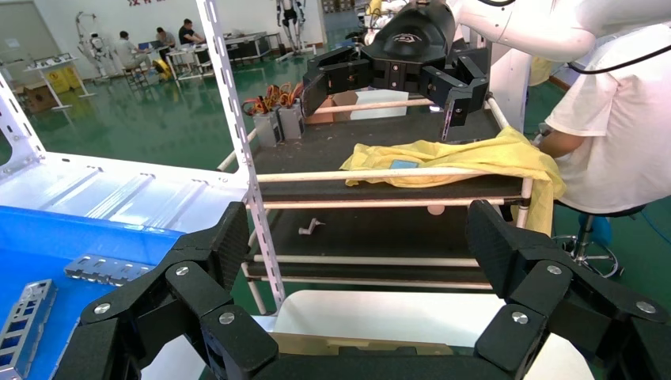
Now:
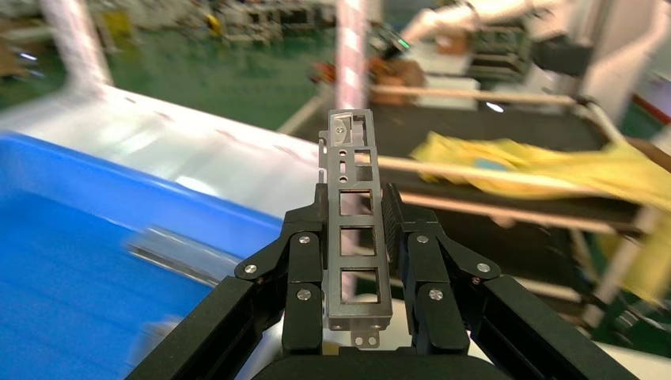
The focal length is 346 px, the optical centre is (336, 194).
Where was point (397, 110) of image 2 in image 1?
[329, 128]
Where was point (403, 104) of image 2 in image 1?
[337, 122]
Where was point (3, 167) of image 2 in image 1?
out of view
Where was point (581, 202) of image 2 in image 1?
[479, 183]
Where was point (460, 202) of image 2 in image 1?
[381, 200]
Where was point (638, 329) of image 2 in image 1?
hidden
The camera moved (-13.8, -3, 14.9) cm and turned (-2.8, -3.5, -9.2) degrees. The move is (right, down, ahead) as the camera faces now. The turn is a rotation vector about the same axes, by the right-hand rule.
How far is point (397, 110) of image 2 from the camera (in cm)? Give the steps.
In image 1: (329, 128)
Lens distortion: small
Corrected for the turn = (329, 128) rotated by (2.8, 3.5, 9.2) degrees = (362, 112)
Disparity in x = 362 - 397 = -35 px
Pixels from centre = 362 - 336 = 26 px
Depth = (focal length * move right - pixels from centre * move ahead) / disparity = (346 * (-13.8) - 26 * 14.9) / (-35) = (-4774.8 - 387.4) / (-35) = -5162.2 / (-35) = 147.5 cm
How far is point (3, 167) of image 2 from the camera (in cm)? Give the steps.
In image 1: out of view, so can't triangulate
Depth ≈ 36.0 cm
